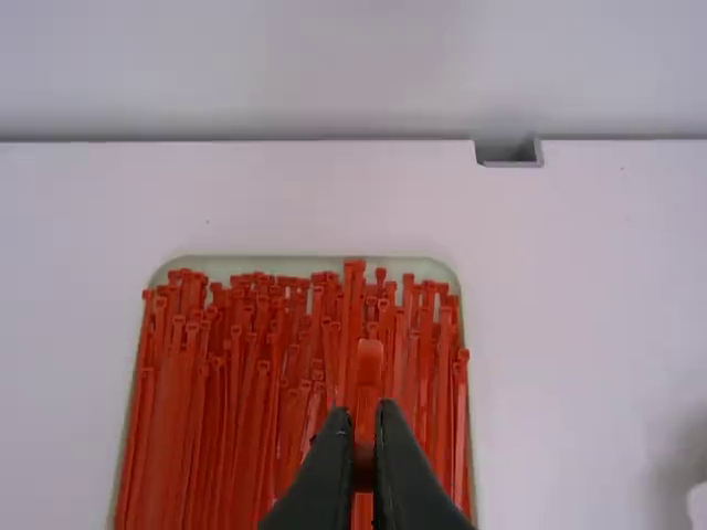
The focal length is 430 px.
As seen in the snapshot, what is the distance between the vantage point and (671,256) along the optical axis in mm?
385

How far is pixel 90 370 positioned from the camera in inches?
13.43

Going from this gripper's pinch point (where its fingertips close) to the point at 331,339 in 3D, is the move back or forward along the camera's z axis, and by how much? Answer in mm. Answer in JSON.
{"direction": "forward", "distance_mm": 250}

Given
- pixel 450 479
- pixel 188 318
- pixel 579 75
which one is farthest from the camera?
pixel 579 75

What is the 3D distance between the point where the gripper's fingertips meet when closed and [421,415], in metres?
0.249

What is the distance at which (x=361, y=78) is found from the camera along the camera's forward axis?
14.77 inches

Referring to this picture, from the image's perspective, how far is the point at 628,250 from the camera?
38.6cm

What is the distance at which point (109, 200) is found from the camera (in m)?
0.396

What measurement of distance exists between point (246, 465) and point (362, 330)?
131 mm

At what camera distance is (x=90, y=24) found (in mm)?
322

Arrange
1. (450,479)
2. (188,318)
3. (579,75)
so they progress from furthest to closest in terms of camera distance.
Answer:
(579,75) > (188,318) > (450,479)

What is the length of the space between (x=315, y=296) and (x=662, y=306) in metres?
0.298

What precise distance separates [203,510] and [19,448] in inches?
5.90

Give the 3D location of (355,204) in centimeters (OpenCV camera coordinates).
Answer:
(-0.7, -5.9, 39.9)

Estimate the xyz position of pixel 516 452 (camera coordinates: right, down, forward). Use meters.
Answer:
(0.117, 0.140, 0.328)

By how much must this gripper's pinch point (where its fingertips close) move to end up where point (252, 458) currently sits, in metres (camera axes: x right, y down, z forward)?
(-0.082, 0.105, 0.220)

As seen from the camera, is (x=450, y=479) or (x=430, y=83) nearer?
(x=450, y=479)

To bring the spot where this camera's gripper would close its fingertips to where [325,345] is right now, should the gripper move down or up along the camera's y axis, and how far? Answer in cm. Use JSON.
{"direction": "down", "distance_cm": 2.6}

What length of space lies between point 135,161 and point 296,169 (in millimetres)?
156

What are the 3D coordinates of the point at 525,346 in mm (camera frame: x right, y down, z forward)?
(134, 64, 356)

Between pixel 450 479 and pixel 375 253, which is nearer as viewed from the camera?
pixel 450 479

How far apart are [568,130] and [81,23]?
1.445ft

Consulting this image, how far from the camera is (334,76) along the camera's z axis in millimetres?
373

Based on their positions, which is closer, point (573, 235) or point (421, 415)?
point (421, 415)

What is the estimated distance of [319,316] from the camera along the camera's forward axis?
1.162 ft

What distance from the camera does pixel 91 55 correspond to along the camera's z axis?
34.8cm

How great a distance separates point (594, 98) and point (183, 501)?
484 millimetres
